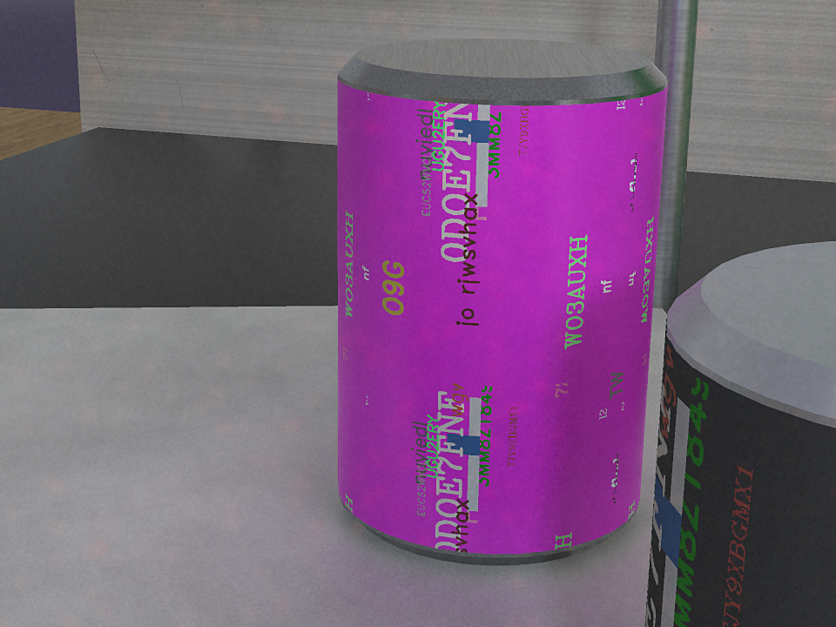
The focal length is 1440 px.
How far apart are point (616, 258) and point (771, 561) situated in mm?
152

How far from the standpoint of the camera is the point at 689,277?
1.933 feet

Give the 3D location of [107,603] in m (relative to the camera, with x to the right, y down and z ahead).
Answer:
(-0.066, 0.062, 0.307)

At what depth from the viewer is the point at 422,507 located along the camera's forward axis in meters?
0.322

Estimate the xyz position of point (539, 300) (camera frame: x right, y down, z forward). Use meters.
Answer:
(0.026, -0.003, 0.304)

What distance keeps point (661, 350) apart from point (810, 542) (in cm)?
31.5

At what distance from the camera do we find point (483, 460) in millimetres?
314

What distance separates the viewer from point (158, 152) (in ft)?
2.679

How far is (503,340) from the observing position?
0.306 meters

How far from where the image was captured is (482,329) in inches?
12.03

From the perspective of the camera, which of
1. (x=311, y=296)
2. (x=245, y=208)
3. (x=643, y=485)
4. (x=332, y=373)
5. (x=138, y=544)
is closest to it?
(x=138, y=544)

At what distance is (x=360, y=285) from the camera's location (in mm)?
320

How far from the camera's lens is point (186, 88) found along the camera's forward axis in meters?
0.865

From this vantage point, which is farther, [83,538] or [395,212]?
[83,538]

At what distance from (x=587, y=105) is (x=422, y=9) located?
20.87 inches

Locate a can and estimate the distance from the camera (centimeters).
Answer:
(495, 293), 30.3 centimeters

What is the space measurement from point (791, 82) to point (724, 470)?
631mm

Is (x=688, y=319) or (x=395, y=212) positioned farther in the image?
(x=395, y=212)
